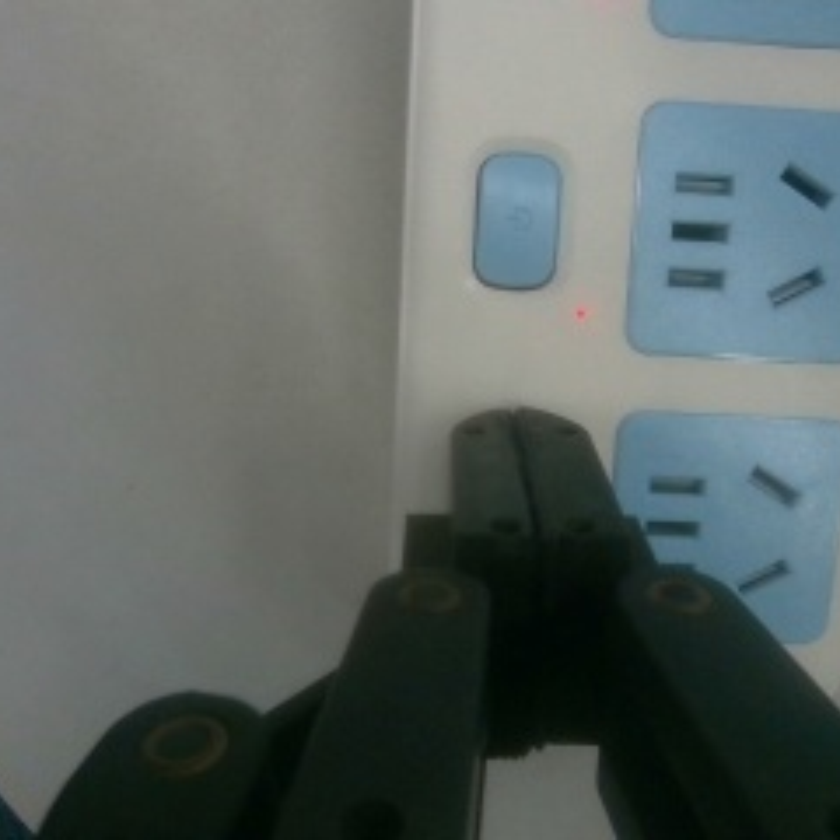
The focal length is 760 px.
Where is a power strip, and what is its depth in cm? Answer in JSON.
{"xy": [663, 145], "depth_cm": 10.3}
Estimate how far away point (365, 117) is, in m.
0.130
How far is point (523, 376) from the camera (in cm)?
10.7
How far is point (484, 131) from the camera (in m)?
0.102
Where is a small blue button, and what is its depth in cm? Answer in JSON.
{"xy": [519, 190], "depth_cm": 10.3}
